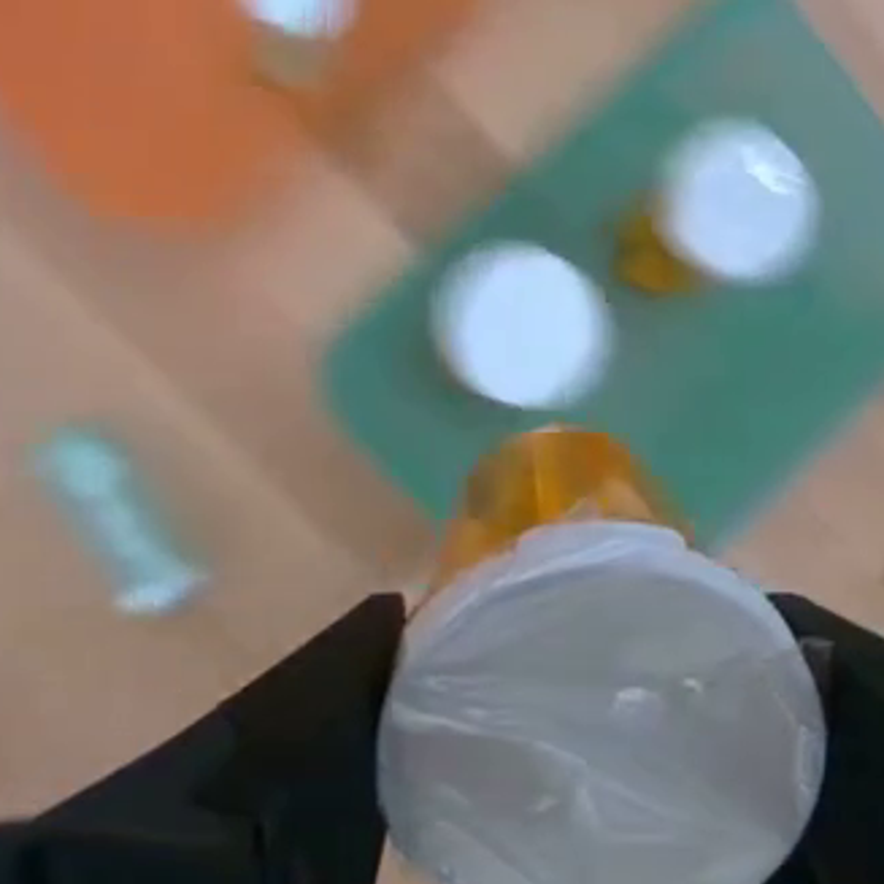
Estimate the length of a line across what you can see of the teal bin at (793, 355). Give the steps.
True size ≈ 15.2 cm
Edges: (528, 170), (793, 466)
Size in the image = √((793 − 528)² + (466 − 170)²) = 397 px
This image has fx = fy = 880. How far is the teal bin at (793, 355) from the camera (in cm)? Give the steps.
Depth = focal length × true size ÷ size in the image = 880 × 15.2 ÷ 397 = 33.7 cm
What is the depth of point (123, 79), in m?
0.29
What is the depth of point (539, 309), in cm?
25.4
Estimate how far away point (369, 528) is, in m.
0.32
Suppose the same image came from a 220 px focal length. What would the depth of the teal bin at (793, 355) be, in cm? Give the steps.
Depth = focal length × true size ÷ size in the image = 220 × 15.2 ÷ 397 = 8.4 cm
